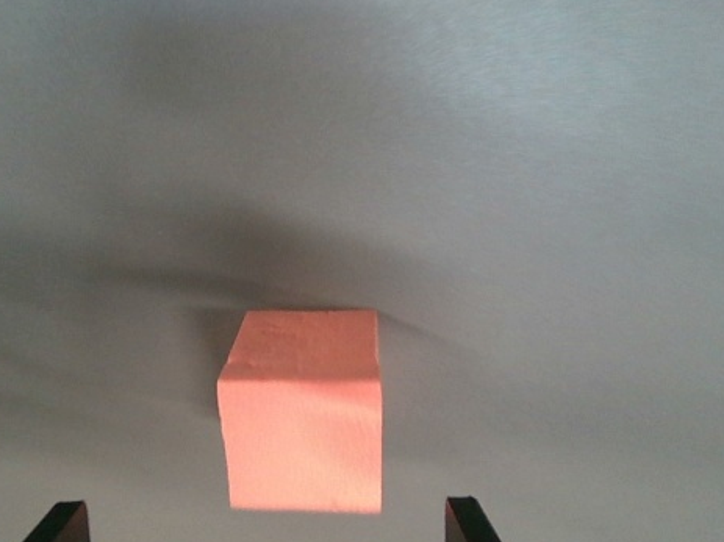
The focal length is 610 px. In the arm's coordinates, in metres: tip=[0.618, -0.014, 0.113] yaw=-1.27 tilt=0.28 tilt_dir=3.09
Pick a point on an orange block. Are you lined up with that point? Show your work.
Orange block: at (299, 383)
Going straight down, the gripper lands at: (291, 406)
Gap right in the picture ~ 0.004 m
Gap up in the picture ~ 0.009 m
Picture right, in the arm's axes = (cos(yaw), sin(yaw)) = (cos(-1.27), sin(-1.27)) = (0.296, -0.955)
Picture up, in the arm's axes = (-sin(yaw), cos(yaw)) = (0.955, 0.296)
Move = gap right * picture right + gap up * picture up = 0.004 * (0.296, -0.955) + 0.009 * (0.955, 0.296) = (0.010, -0.001) m
Goal = tip + move = (0.618, -0.014) + (0.010, -0.001) = (0.628, -0.015) m
Distance to move = sqrt(0.010**2 + (-0.001)**2) = 0.010 m
Lined up (within 0.02 m)? 0.010 < 0.02, so yes
